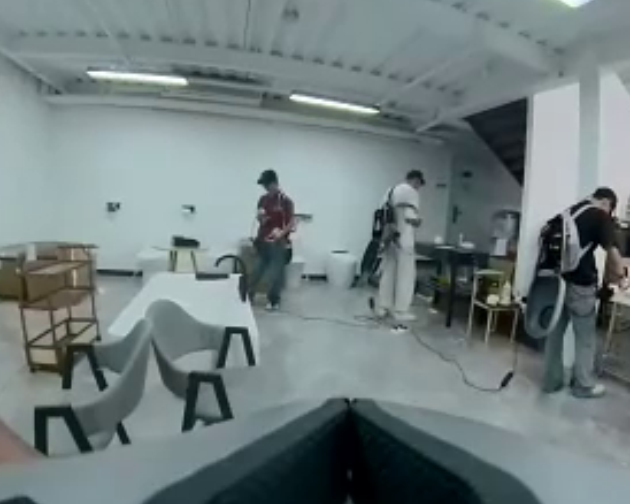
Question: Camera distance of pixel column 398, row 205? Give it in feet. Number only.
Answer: 10.9

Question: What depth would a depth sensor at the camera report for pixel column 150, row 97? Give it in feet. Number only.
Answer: 14.4

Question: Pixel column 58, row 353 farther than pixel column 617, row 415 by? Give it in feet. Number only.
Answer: 1.3

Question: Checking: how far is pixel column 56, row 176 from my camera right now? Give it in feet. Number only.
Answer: 15.1

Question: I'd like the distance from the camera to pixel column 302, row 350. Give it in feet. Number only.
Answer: 9.7

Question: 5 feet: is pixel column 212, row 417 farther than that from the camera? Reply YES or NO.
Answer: NO

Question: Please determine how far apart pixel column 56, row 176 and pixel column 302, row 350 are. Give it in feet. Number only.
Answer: 14.9

